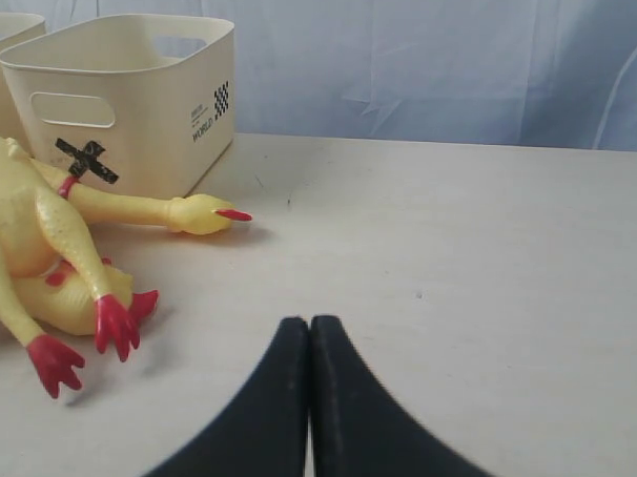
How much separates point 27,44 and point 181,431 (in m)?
0.422

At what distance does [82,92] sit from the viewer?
1.488 ft

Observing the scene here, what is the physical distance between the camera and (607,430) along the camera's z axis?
0.327 metres

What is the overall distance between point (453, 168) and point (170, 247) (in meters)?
0.343

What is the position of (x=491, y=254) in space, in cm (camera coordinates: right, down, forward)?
(15.7, 1.5, 47.6)

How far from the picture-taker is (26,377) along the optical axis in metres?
0.354

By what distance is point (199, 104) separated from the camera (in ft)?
1.750

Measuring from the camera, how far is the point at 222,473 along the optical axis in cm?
6.3

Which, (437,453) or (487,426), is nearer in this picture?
(437,453)

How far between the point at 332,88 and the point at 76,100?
401mm

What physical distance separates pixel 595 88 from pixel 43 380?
0.756 m

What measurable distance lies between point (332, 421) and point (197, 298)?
360 millimetres

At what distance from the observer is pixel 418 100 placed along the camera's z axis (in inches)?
30.33

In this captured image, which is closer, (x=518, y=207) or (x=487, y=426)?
(x=487, y=426)

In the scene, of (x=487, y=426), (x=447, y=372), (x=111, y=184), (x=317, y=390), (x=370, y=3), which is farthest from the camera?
(x=370, y=3)

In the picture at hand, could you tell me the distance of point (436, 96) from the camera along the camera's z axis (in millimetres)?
764

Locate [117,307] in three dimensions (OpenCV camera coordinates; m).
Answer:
(-0.137, 0.047, 0.354)

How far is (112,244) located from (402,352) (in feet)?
0.929

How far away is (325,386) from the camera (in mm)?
88

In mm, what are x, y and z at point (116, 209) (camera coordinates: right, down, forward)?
(-186, -27, 473)

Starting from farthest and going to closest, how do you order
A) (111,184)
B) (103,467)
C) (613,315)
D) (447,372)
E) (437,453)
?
(111,184), (613,315), (447,372), (103,467), (437,453)

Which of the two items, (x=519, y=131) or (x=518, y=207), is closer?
(x=518, y=207)

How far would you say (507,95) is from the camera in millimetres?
749
